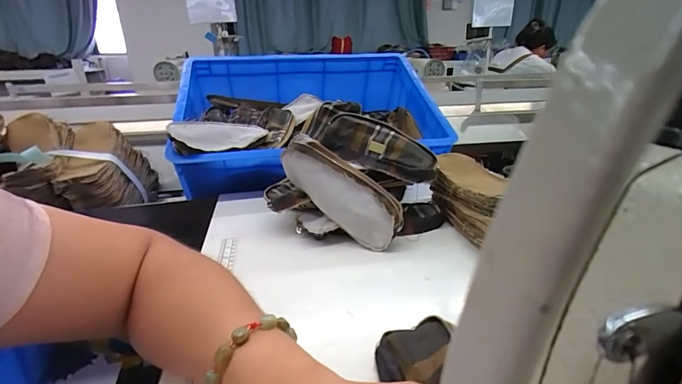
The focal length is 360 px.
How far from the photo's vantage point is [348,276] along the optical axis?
420 mm

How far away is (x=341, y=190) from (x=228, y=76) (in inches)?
20.44

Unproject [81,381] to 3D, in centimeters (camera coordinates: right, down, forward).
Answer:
(-50.3, 36.8, 69.1)

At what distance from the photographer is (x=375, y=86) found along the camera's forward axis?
3.026ft

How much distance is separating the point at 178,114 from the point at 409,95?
50.3 centimetres

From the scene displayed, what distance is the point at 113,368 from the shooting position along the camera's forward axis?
71.5 centimetres

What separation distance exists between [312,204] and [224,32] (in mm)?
1455

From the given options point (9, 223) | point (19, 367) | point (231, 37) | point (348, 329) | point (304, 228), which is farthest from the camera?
point (231, 37)

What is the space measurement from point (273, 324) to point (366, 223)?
228 millimetres

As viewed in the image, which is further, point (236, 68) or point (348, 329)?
point (236, 68)

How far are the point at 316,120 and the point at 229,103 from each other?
0.32m

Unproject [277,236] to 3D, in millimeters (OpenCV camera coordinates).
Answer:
(-89, 62, 500)

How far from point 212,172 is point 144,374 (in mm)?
609

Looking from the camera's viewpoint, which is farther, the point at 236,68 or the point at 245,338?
the point at 236,68

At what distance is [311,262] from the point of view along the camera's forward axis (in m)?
0.44

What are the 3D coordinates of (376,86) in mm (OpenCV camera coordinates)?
(93, -274, 922)

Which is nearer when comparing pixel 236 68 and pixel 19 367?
pixel 19 367

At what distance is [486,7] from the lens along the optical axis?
6.458 feet

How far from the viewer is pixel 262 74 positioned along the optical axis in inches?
33.29

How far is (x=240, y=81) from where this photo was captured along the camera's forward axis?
2.790 ft

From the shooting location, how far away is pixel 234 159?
605mm

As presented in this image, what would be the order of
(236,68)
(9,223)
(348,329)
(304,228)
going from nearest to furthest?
(9,223)
(348,329)
(304,228)
(236,68)

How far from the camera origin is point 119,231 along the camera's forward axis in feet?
0.99
